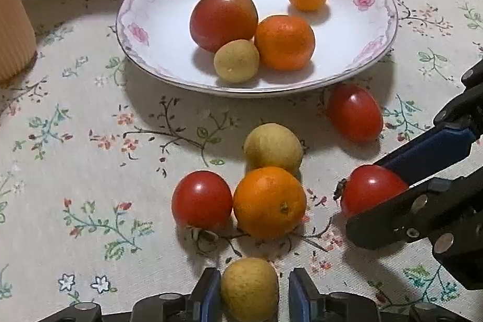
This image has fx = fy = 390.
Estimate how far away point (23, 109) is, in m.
0.225
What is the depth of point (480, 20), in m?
0.271
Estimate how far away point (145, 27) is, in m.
0.236
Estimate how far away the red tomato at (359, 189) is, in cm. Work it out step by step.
True size ≈ 2.6 cm
Edge pixels: (339, 200), (393, 173)
Size in pixels = √((393 − 339)² + (200 − 173)²) = 60 px
Depth = focal length × true size / size in pixels = 390 × 2.6 / 60 = 16.9 cm
